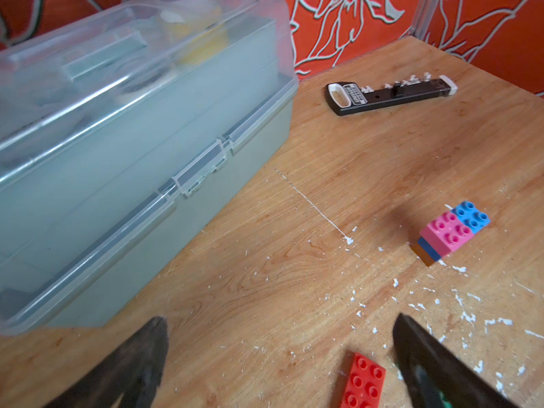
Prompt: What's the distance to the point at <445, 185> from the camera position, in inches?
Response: 14.6

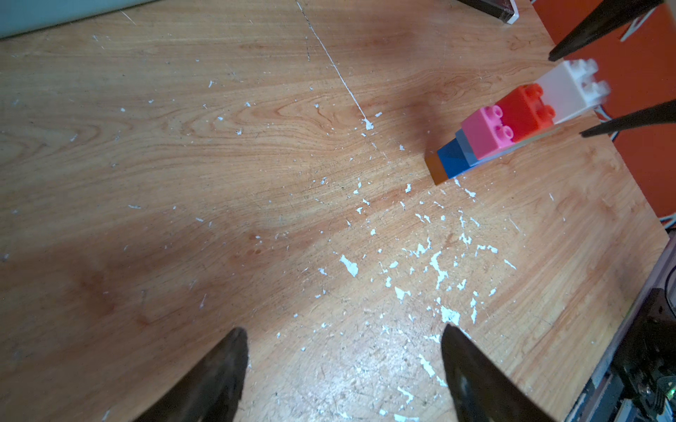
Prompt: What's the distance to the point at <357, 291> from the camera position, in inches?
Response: 7.9

